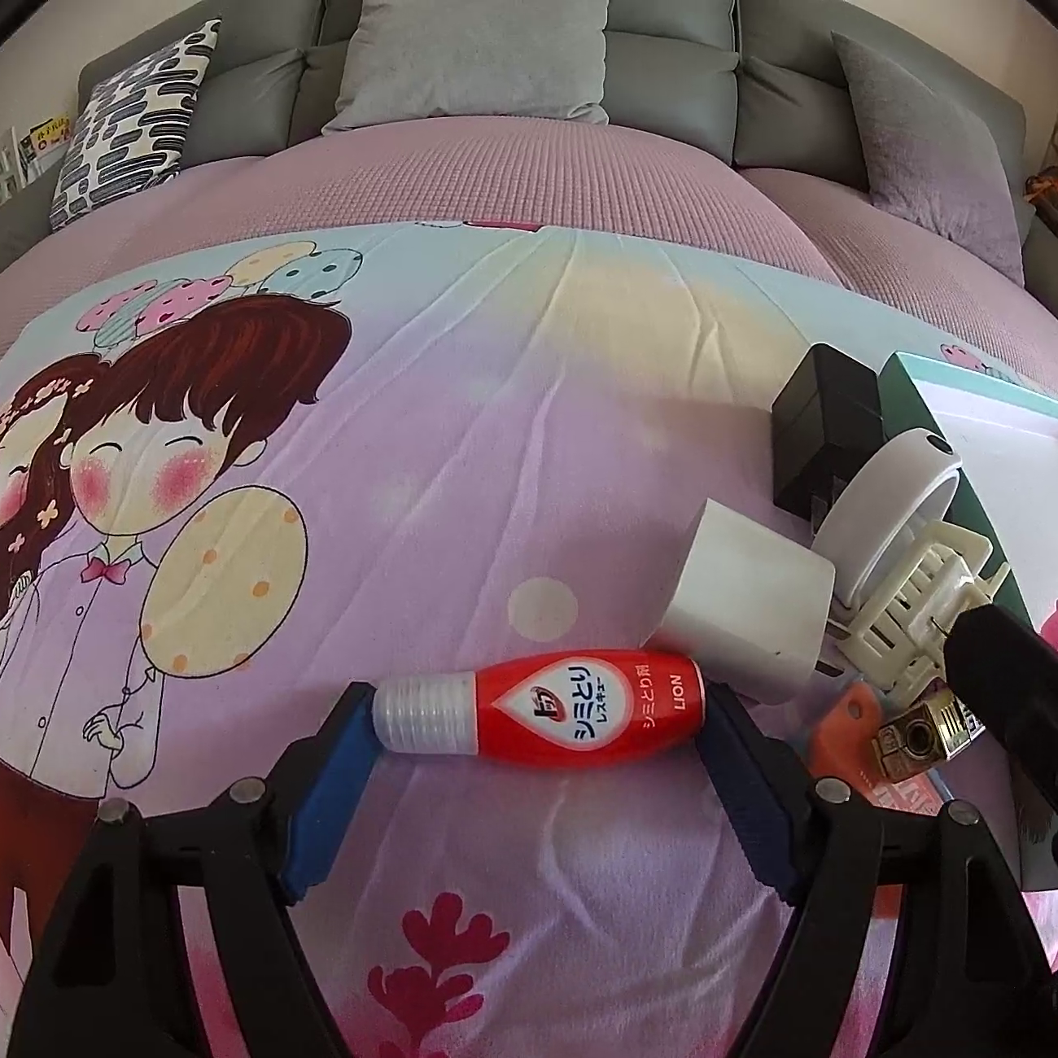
> What's the distance to the red stain-remover bottle located at (576, 706) from the camera position (centimetres)? Tell me briefly.
From the lens, the red stain-remover bottle located at (576, 706) is about 10.1 cm away.
> What's the distance to the cartoon bedsheet located at (260, 475) from the camera position (centimetres)? Tell me briefly.
From the lens, the cartoon bedsheet located at (260, 475) is about 14.8 cm away.
> I need the width of the red stain-remover bottle located at (576, 706). Use centimetres. Tell me briefly.
Width-wise, the red stain-remover bottle located at (576, 706) comes in at 2.4 cm.
